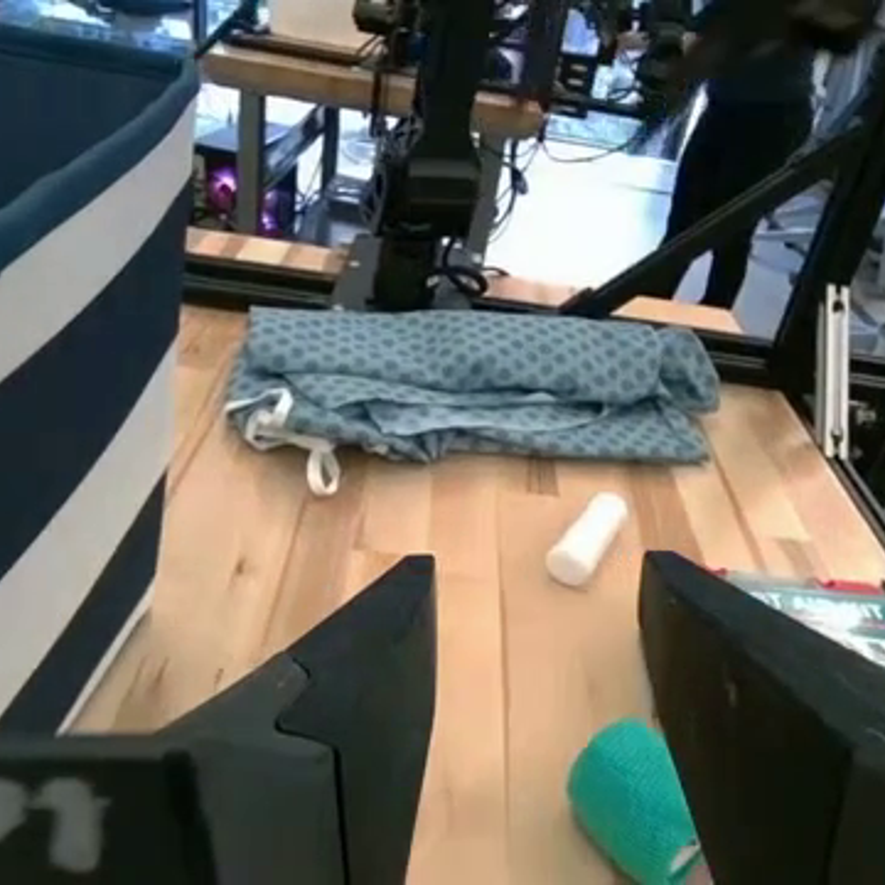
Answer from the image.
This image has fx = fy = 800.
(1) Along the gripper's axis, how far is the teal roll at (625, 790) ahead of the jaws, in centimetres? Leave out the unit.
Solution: 15.7
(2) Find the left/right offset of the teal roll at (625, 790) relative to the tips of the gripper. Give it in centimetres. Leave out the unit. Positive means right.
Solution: 5.0
